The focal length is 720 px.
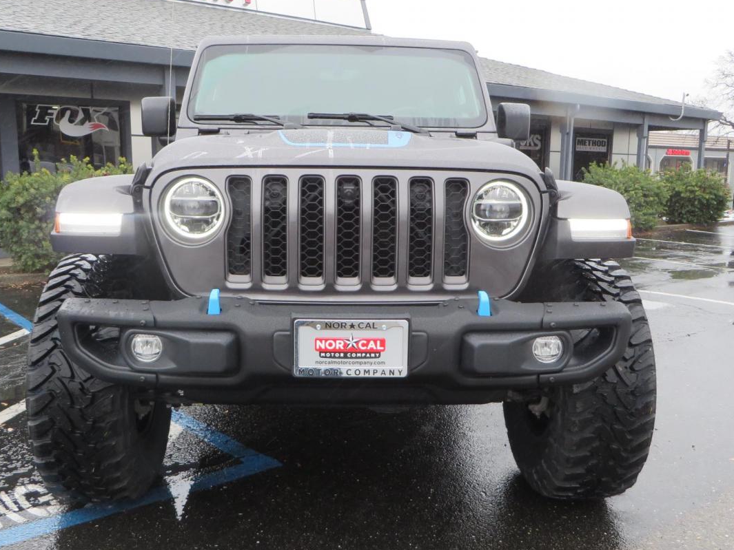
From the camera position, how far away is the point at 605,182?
1581 cm

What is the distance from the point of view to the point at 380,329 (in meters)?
2.33

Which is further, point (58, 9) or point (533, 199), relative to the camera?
point (58, 9)

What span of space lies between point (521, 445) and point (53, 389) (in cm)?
200

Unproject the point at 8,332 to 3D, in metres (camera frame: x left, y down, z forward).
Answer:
(3.14, 0.51, 6.21)

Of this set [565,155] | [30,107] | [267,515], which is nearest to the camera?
[267,515]

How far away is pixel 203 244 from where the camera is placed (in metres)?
2.46

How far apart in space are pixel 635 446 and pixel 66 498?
7.39ft

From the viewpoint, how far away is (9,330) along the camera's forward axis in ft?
20.7

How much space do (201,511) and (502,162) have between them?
1849mm

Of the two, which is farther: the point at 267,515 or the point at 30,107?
the point at 30,107

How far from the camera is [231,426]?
13.1 ft

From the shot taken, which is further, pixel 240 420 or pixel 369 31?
pixel 369 31

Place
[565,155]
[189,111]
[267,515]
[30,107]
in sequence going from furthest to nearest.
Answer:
[565,155], [30,107], [189,111], [267,515]

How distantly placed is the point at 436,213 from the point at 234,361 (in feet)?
2.75

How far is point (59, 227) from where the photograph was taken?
8.55 ft

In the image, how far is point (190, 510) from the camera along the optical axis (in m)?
2.97

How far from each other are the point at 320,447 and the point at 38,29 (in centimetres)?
881

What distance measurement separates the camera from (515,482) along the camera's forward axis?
331 centimetres

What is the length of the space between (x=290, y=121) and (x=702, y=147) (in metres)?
20.6

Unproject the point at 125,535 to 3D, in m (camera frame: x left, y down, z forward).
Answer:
(0.94, 1.01, 2.75)

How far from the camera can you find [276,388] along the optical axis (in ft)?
8.04

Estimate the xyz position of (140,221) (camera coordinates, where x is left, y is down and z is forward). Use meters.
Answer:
(0.81, -0.19, 2.56)
